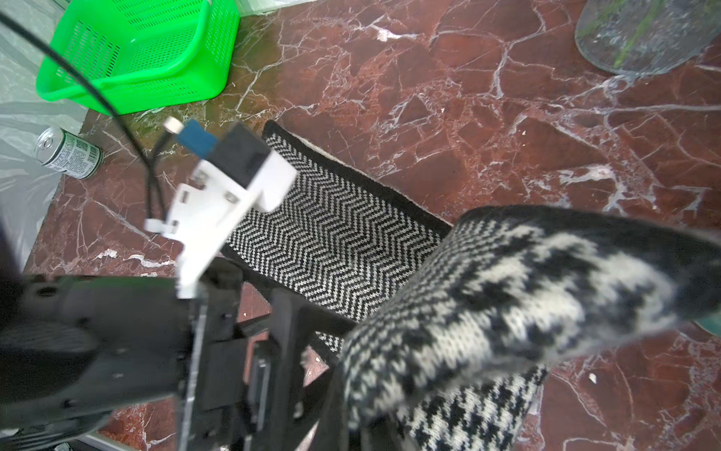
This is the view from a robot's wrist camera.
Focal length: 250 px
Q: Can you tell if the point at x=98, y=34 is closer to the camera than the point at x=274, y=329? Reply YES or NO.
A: NO
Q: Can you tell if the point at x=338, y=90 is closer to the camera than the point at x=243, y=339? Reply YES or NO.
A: NO
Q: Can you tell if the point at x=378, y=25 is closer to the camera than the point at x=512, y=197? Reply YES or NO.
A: NO
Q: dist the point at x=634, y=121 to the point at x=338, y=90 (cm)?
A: roughly 36.9 cm
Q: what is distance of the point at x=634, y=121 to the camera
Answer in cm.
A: roughly 28.2 cm
